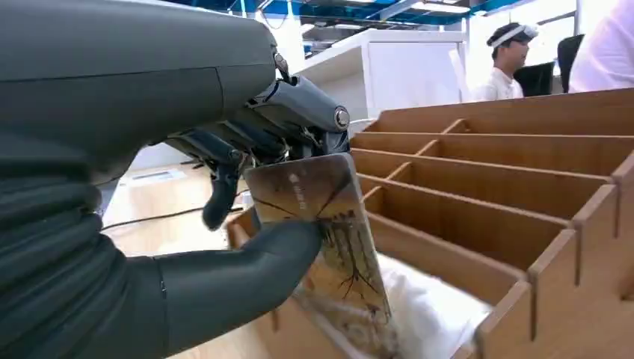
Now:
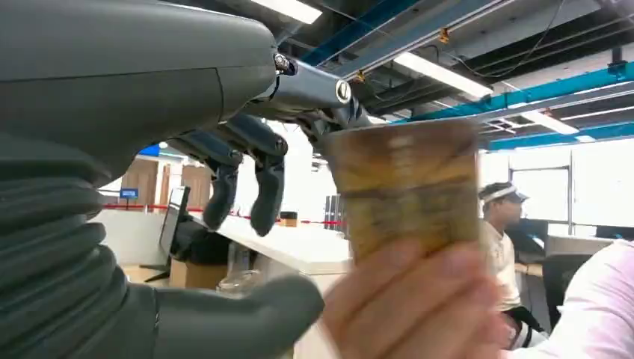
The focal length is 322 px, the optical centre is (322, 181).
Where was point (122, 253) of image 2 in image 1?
[162, 157]
